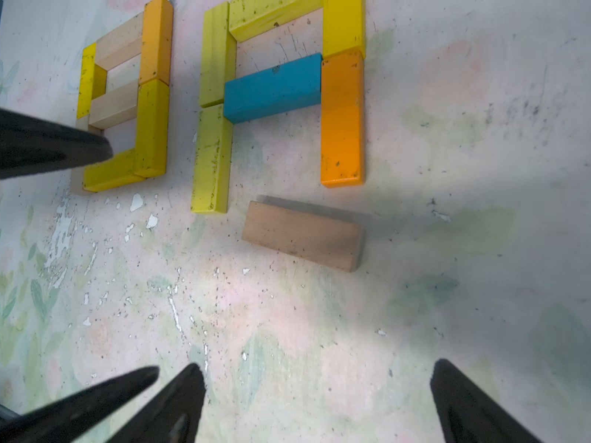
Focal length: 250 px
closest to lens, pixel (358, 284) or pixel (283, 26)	Pixel (358, 284)
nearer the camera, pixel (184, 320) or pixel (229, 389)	Pixel (229, 389)
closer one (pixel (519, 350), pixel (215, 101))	Pixel (519, 350)
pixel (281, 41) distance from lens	22.7 centimetres
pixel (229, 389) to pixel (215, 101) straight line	23.1 centimetres
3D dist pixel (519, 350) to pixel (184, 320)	25.0 centimetres
